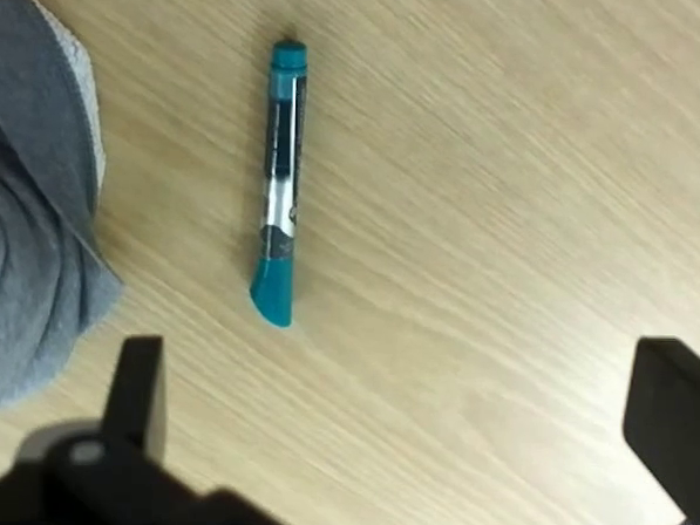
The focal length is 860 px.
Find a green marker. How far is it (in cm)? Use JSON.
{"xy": [290, 53], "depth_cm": 35.0}
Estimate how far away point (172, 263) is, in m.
0.414
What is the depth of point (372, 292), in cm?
42.2
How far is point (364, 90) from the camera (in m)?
0.372
